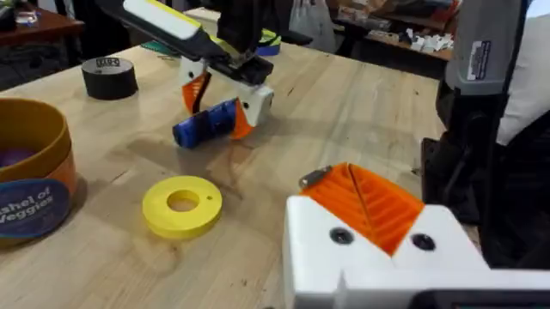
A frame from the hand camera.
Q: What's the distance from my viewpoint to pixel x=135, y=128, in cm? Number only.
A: 49.9
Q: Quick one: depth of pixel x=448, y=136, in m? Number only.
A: 0.425
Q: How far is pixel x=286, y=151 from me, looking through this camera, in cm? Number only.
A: 50.2
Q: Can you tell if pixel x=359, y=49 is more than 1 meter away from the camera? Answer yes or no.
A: Yes
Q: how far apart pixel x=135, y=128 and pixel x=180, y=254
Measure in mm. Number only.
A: 260
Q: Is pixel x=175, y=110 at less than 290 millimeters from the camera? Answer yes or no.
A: No
